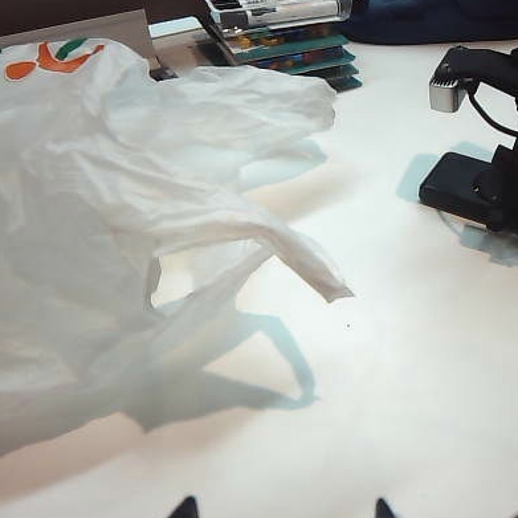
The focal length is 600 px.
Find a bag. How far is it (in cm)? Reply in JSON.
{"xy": [65, 171], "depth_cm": 27.4}
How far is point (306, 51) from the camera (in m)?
0.665
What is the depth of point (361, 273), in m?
0.468
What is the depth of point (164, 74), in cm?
70.4
